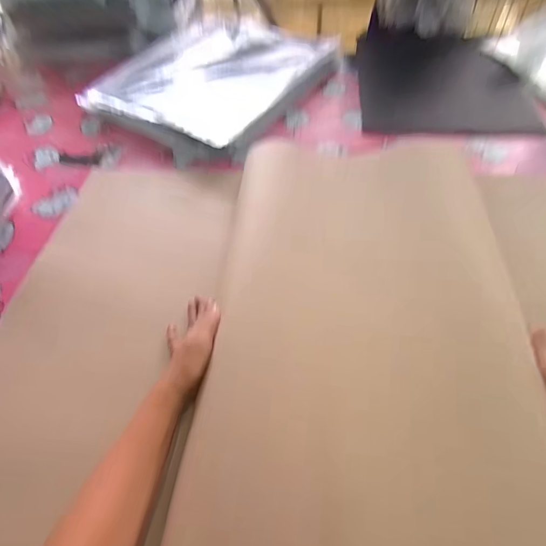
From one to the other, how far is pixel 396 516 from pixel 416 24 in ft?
4.070

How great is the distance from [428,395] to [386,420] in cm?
5.7

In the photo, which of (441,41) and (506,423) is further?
(441,41)

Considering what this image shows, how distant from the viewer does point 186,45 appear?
0.960 metres

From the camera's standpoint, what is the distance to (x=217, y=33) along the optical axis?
0.983 m

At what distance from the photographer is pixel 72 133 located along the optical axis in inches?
32.42

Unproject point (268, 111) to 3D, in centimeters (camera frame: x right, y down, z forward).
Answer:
(-1.0, -34.7, 73.2)

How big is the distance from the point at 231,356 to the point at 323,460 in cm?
16.0

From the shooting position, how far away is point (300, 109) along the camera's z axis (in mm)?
830

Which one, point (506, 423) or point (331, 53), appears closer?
point (506, 423)

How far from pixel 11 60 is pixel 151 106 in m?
1.370

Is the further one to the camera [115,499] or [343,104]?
[343,104]

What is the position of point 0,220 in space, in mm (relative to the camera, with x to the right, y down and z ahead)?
(-495, -95, 616)

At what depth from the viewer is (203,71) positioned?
881mm

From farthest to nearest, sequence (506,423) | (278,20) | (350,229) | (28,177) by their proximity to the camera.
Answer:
(278,20), (28,177), (350,229), (506,423)

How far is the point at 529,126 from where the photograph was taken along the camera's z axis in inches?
28.84

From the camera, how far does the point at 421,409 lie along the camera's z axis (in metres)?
0.386

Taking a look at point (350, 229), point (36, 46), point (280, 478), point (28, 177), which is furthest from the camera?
point (36, 46)

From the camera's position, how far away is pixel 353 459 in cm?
38.9

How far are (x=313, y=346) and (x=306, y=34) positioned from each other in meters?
1.599

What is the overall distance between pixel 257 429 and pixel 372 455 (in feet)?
0.440

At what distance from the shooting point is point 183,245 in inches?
24.74

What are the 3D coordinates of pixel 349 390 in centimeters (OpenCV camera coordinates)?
(9.4, 14.5, 41.9)
